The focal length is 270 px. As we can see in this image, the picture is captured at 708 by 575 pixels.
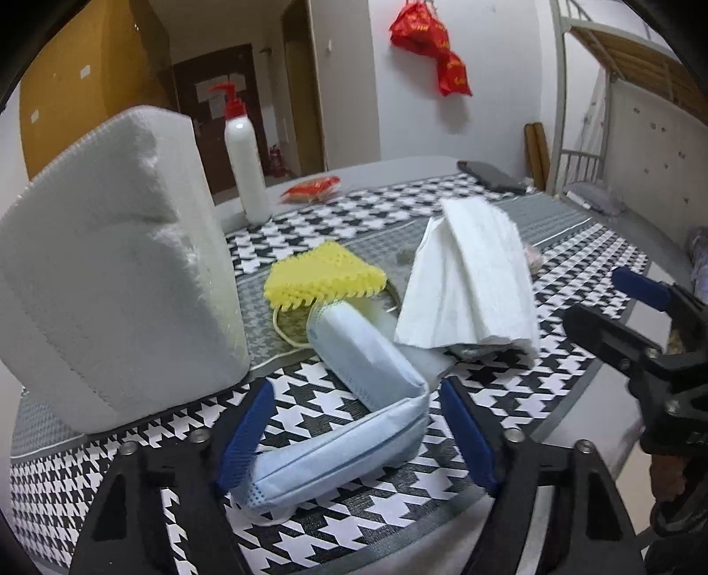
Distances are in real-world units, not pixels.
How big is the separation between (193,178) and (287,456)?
173 millimetres

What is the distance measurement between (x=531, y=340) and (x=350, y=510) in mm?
129

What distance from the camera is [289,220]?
1.078 ft

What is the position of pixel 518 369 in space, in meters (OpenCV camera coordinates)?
(0.103, 0.039, 0.147)

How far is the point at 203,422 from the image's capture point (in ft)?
0.46

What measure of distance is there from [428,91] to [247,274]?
1492mm

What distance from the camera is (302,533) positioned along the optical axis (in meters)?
0.09

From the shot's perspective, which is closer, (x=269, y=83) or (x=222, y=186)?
(x=269, y=83)

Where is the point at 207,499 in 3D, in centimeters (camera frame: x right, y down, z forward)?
(-3.7, 4.7, 4.7)

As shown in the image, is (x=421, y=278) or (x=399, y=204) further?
(x=399, y=204)

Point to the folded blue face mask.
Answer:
[376, 412]

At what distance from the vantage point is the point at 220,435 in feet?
0.24

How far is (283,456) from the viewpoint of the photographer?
0.287 feet

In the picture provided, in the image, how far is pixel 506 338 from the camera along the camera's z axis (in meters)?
0.12

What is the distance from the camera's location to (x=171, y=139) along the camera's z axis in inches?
3.70

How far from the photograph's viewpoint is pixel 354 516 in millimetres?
100

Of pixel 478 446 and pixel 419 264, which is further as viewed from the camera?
pixel 419 264

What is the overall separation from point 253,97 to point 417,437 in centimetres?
394.3
